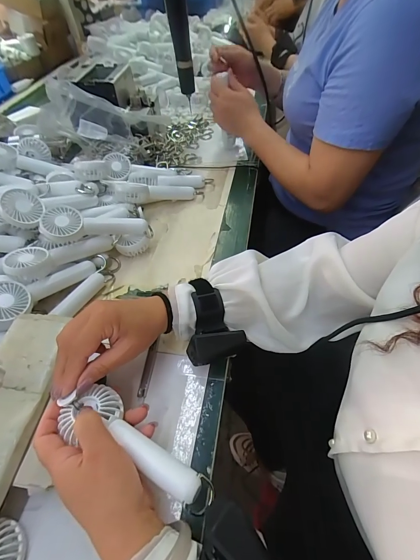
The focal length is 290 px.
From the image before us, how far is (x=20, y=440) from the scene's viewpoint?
0.28 metres

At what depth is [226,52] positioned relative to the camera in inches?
23.07

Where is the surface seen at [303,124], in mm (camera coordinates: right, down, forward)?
(172, -285, 530)

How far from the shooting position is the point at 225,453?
89.8cm

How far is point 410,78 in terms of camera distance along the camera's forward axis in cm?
38.4

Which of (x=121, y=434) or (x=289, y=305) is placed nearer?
(x=121, y=434)

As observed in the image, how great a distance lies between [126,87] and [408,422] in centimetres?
76.5

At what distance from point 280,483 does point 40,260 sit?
2.211 feet

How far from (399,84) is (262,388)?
624 millimetres

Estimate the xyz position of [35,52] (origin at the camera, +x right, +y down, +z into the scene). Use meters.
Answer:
(-0.677, -0.880, 1.122)

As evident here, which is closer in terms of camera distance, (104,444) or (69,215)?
(104,444)

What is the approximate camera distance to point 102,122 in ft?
2.05

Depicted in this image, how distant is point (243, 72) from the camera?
626 mm

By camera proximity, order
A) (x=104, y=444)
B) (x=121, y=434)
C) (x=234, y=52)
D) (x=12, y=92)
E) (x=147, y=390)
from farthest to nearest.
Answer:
(x=12, y=92) > (x=234, y=52) > (x=147, y=390) > (x=121, y=434) > (x=104, y=444)

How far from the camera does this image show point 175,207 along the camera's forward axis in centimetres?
55.9

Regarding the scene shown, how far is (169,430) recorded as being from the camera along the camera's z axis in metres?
0.32

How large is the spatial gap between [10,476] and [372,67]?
2.030ft

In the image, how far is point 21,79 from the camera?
42.22 inches

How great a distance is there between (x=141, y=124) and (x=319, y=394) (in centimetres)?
72.3

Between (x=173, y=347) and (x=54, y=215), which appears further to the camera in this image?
(x=54, y=215)

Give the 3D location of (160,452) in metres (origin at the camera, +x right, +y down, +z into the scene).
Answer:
(-0.045, 0.156, 0.262)

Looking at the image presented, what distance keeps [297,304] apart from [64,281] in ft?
1.07

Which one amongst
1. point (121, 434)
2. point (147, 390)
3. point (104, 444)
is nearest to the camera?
point (104, 444)
